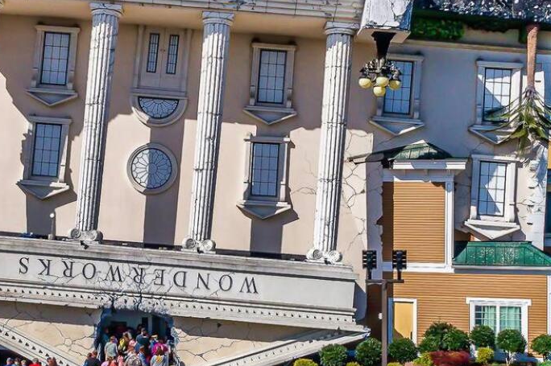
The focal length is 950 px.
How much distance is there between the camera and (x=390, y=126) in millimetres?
42294

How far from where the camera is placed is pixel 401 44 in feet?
140

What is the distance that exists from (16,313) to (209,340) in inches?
291

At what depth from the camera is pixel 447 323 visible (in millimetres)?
40333

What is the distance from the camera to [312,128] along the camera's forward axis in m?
42.3

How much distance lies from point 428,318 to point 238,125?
11529 mm

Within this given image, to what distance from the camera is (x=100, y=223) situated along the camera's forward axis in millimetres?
41821

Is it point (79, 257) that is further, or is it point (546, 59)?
point (546, 59)

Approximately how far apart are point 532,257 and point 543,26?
10.2 meters

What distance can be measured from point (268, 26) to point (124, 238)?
36.7 feet

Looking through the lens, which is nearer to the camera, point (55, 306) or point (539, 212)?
point (55, 306)

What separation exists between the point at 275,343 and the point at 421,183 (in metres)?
9.99

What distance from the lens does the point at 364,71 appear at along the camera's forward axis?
103ft

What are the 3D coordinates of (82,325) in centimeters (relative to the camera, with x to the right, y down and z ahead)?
(-726, 536, 3571)

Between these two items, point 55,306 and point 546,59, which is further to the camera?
point 546,59

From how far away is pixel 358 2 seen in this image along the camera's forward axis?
38.2 meters

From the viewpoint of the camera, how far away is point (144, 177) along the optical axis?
41639 millimetres

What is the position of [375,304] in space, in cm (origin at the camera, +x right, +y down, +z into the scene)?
(426, 519, 4173)

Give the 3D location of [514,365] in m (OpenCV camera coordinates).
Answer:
(9.22, 7.06, 38.40)

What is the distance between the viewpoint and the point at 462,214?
4318 cm

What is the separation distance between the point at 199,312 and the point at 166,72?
38.2 ft
